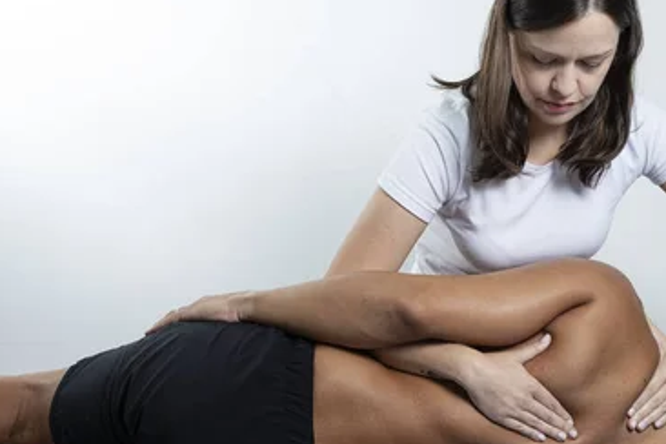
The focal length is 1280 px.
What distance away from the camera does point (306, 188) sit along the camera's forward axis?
3.64 m

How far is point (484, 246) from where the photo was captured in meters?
2.43

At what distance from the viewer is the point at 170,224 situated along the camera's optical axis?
12.4 ft

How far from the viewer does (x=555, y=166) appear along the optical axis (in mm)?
2403

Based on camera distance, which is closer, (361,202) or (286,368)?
(286,368)

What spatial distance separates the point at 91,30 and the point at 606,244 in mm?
1640

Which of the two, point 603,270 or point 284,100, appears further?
point 284,100

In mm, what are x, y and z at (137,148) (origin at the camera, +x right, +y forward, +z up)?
(-576, 3810, 217)

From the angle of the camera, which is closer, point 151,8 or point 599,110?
point 599,110

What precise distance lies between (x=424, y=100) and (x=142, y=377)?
163cm

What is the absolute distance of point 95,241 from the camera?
3.87 metres

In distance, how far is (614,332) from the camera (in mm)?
1996

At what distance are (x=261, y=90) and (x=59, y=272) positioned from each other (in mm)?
844

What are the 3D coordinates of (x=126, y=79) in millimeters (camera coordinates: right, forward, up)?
(-610, 3826, 422)

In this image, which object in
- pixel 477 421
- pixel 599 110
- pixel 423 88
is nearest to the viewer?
pixel 477 421

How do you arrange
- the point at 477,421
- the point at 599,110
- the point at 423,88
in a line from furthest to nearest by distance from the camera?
the point at 423,88, the point at 599,110, the point at 477,421

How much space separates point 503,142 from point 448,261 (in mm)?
317

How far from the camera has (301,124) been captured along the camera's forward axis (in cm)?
364

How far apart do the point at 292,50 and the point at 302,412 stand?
1.82m

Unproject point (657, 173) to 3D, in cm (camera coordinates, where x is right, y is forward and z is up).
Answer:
(63, 244, 9)

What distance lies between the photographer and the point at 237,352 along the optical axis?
6.85 ft

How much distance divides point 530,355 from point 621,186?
1.99ft

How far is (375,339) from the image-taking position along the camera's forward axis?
79.2 inches
